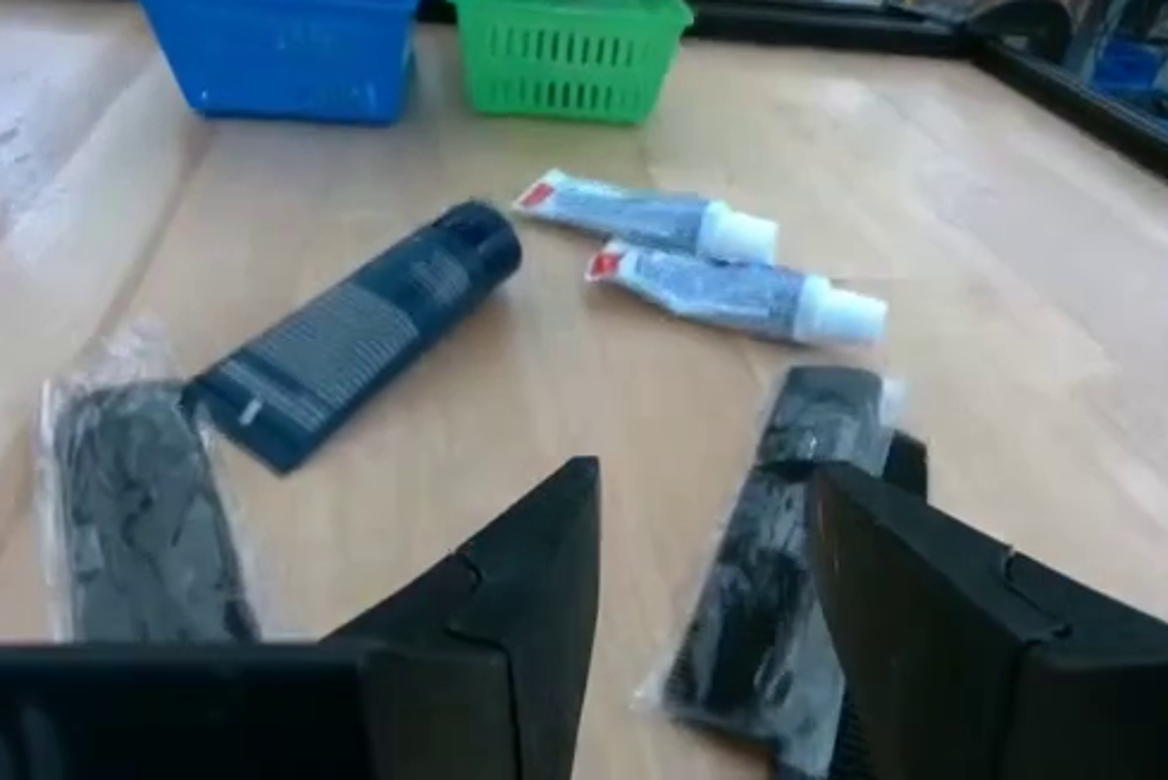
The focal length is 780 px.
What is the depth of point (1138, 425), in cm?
24.9
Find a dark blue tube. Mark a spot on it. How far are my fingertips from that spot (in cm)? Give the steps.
Where the fingertips would meet: at (704, 488), depth ≈ 10.9 cm
Dark blue tube: at (349, 339), depth ≈ 21.2 cm
Ahead = object depth - fingertip depth = 21.2 - 10.9 = 10.3 cm
Right of the fingertips ≈ -8.7 cm
Down from the fingertips ≈ -2.3 cm
Straight-line distance = √(ahead² + right² + down²) = √(10.3² + (-8.7)² + (-2.3)²) = 13.7 cm
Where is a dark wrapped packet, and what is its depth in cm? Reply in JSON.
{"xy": [778, 545], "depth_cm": 18.7}
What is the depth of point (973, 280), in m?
0.31
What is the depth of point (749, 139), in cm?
40.6
